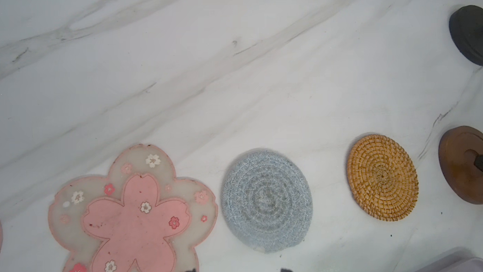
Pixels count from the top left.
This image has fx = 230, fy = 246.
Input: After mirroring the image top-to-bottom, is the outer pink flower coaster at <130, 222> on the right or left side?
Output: left
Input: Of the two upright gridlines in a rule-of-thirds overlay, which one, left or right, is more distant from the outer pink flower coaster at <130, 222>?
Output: right
